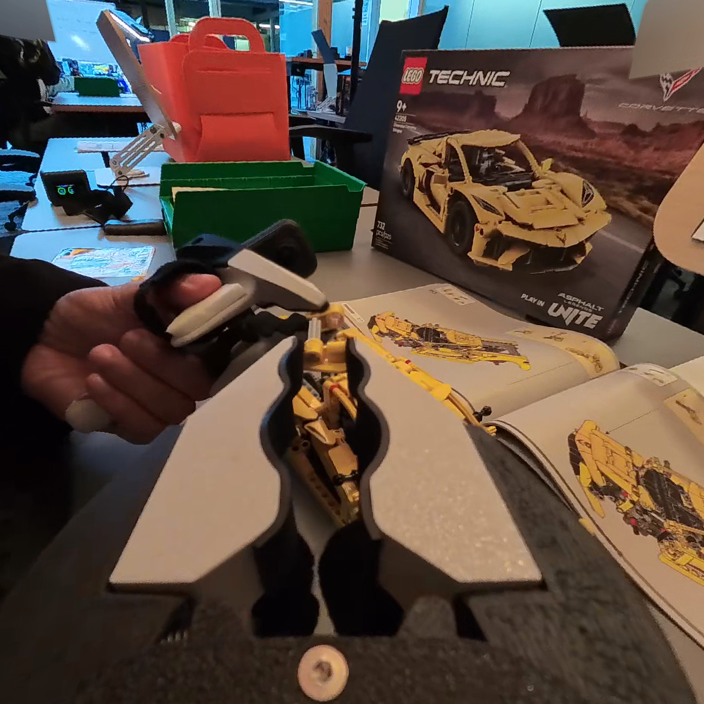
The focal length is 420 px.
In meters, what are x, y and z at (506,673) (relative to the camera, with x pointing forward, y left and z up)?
(0.047, -0.018, -0.038)

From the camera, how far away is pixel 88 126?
2.552 m

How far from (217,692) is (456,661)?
0.029 m

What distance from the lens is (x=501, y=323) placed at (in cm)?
50.0

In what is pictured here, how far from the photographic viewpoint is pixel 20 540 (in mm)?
208

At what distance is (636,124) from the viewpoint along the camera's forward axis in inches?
16.35

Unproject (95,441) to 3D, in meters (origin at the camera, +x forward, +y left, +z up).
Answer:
(0.304, 0.197, -0.070)

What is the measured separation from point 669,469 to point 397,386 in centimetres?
29.9

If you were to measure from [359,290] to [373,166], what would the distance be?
0.959 metres

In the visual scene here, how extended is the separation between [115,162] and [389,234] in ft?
2.734

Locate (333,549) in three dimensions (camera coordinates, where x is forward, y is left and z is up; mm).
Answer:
(240, 11, -120)

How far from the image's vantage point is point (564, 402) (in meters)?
0.335

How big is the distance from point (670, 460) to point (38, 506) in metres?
0.425

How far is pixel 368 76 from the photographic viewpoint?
5.085 ft

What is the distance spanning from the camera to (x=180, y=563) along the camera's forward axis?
62mm

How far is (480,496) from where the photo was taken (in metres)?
0.077

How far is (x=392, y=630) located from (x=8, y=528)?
0.710 ft

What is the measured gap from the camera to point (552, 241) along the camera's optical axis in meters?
0.492
